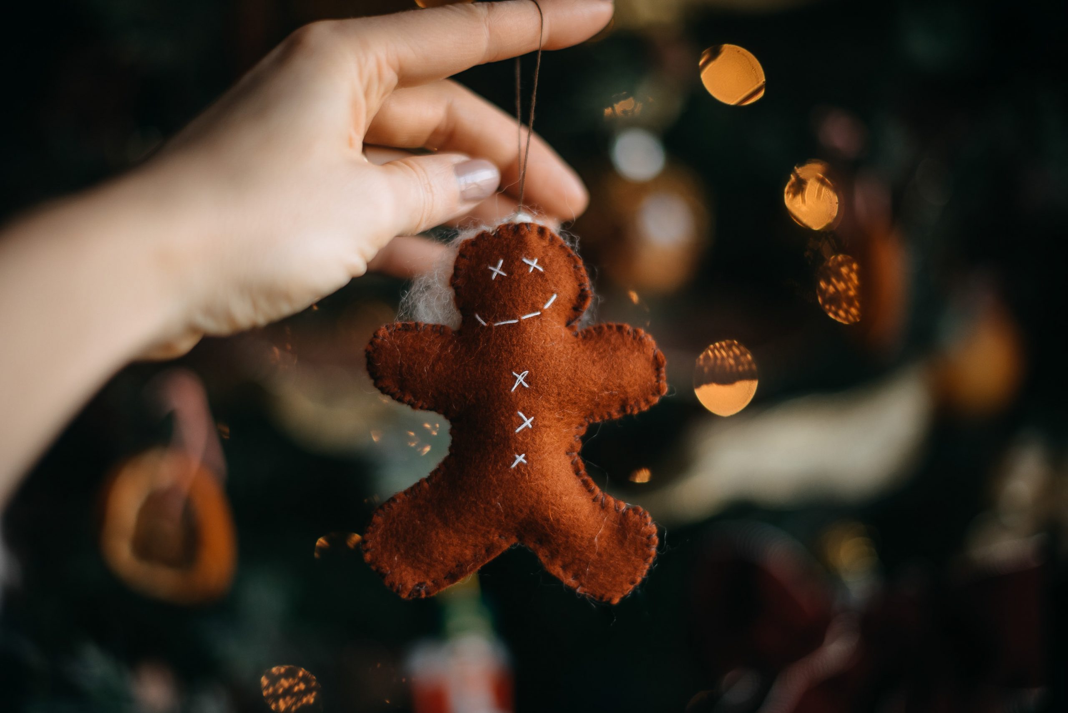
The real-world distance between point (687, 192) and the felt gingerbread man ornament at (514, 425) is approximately 132 mm.
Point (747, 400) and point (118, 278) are 217 mm apart.
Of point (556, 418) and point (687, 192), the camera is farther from point (687, 192).
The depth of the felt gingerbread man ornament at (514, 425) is 174 mm.
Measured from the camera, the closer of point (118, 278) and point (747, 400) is point (118, 278).
